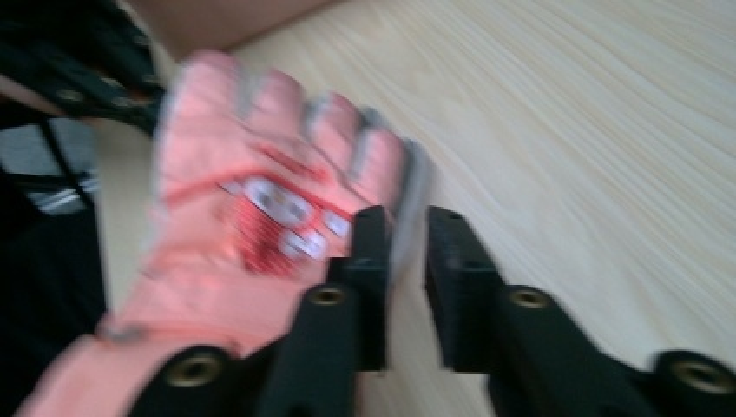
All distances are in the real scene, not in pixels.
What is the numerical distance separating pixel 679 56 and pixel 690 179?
0.102m

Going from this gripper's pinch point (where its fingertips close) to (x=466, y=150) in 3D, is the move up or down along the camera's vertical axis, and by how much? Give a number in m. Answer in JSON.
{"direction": "up", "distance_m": 0.043}

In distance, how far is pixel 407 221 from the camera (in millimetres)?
215

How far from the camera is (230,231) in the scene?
0.553 ft

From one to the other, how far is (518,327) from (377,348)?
0.027 metres

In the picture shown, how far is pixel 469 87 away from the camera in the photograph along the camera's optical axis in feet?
0.879

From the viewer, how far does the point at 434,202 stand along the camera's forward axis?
225 mm

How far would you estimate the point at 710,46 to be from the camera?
0.253 metres

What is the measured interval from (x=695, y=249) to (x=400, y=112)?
0.185 meters

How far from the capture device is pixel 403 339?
0.188 metres

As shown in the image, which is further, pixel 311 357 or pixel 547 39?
pixel 547 39

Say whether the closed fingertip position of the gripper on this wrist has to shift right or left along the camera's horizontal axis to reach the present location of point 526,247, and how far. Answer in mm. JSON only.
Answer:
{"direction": "right", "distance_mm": 77}

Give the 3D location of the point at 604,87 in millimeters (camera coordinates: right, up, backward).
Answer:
(158, 80, -249)

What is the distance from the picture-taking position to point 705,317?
173 mm

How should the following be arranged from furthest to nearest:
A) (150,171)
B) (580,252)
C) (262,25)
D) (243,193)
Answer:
(262,25), (150,171), (580,252), (243,193)

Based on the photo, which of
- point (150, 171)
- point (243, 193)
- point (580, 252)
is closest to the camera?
point (243, 193)

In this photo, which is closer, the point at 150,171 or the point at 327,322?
the point at 327,322

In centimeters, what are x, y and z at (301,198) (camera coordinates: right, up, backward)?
(-3.2, 0.4, -18.1)

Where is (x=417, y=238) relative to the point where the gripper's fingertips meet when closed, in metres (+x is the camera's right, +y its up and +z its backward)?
(0.020, -0.011, -0.103)

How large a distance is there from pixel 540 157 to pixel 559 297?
0.088 meters

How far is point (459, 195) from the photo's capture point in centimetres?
22.5

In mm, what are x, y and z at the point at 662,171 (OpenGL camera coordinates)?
(168, 21, -213)

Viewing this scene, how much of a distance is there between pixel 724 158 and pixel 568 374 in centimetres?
24.0

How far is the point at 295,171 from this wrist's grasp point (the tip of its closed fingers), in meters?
0.086

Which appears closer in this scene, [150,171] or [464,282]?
[464,282]

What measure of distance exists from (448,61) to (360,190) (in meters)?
0.156

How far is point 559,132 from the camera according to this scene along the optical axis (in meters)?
0.237
